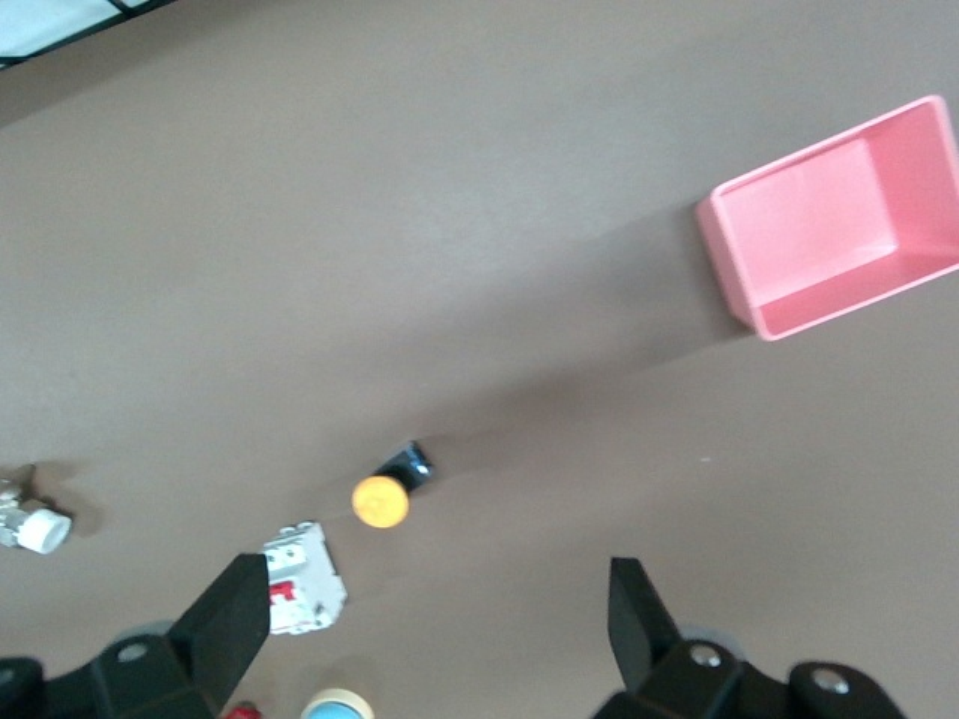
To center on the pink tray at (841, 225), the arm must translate right.
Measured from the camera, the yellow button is 412 mm away.
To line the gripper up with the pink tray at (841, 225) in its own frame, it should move 282 mm to the right and 130 mm up.
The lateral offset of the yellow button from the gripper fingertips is 59 mm to the left.
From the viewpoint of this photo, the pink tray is 431 mm away.
